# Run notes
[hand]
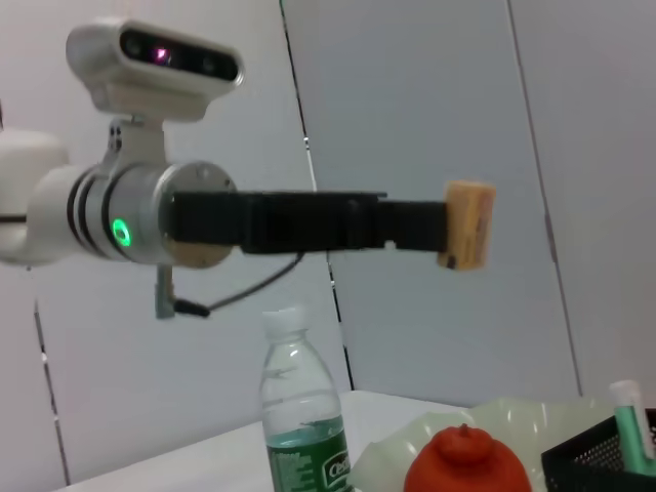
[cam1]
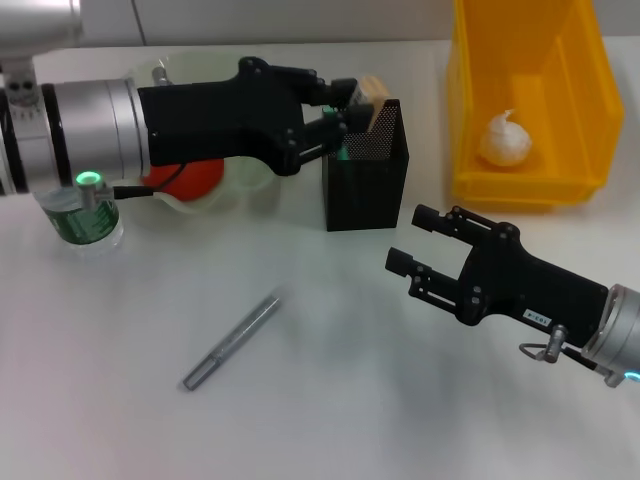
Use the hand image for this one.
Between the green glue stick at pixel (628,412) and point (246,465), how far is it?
47.7 centimeters

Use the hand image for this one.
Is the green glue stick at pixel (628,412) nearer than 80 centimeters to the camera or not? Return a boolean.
True

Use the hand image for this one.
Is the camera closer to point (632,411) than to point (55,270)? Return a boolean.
True

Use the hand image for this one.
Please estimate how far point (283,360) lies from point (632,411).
Roughly 23.8 centimeters.

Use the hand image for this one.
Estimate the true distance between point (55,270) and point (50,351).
About 9.8 centimeters.

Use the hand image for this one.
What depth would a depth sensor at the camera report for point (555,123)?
It's roughly 59.5 centimeters from the lens.

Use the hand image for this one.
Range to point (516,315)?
66.7 centimeters from the camera.

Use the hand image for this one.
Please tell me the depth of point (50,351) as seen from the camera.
That's 75.9 centimeters.

